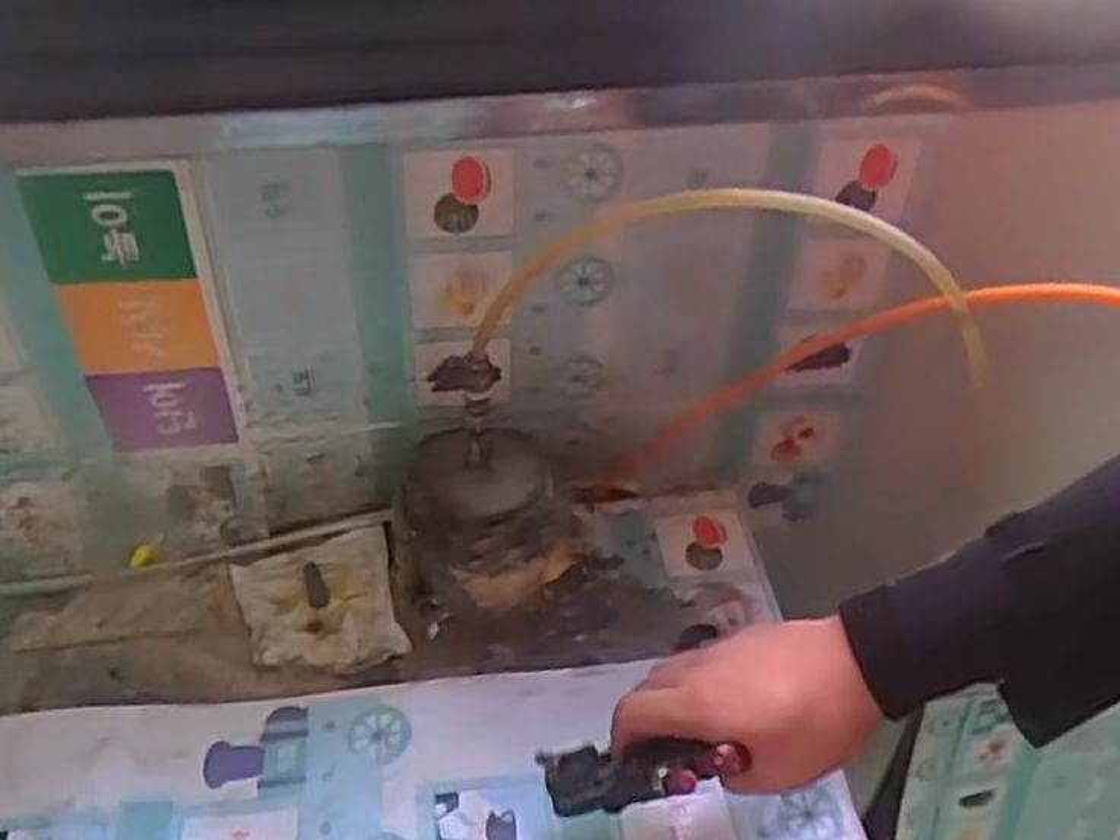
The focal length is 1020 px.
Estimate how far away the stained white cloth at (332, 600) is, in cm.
70.2
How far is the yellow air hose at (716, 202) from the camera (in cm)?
55.2
